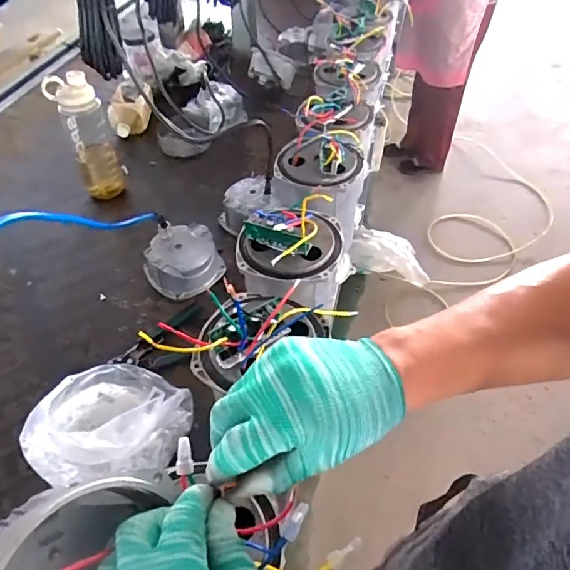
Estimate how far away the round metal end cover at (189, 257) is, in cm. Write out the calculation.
Edge pixels: (143, 266), (225, 266)
True size ~ 14.8 cm
Size in the image = 225 - 143 = 82 px
Focal length ~ 470 px
Depth = focal length * true size / size in the image = 470 * 14.8 / 82 = 84.8 cm
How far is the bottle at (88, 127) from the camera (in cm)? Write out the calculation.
Edge pixels: (55, 75), (111, 199)
True size ~ 28.1 cm
Size in the image = sqrt((111 - 55)**2 + (199 - 75)**2) = 136 px
Depth = focal length * true size / size in the image = 470 * 28.1 / 136 = 97.1 cm
